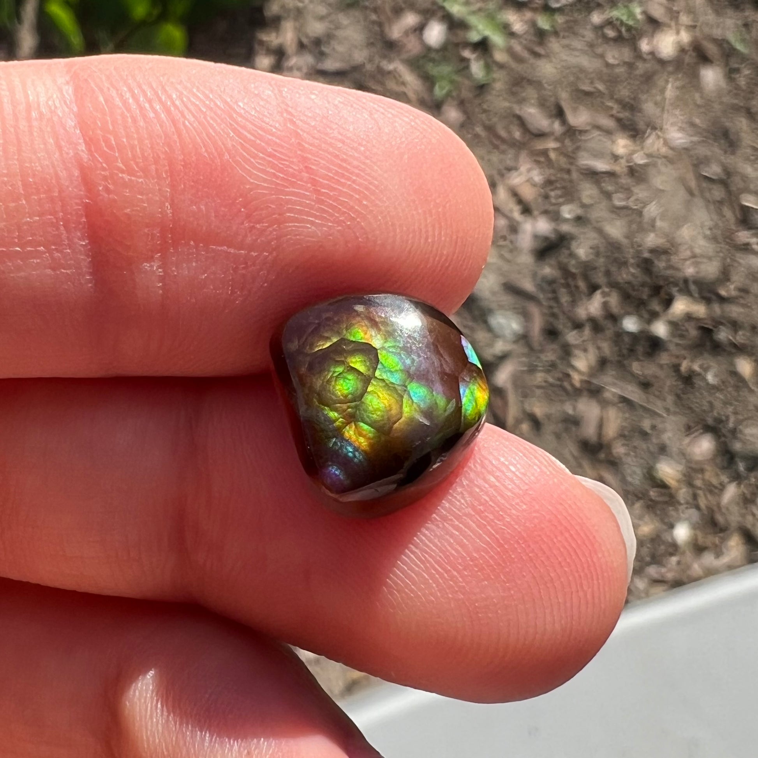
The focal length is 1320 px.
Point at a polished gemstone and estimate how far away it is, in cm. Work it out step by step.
Pixel: (379, 398)
Opposite edges: (342, 298), (414, 498)
Size in pixels = √((414 − 342)² + (498 − 298)²) = 213 px
True size ≈ 1.2 cm
Distance from the camera = focal length × true size / size in pixels = 1320 × 1.2 / 213 = 7.4 cm
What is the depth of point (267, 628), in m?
0.077
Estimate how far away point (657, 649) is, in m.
0.101
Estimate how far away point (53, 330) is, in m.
0.072
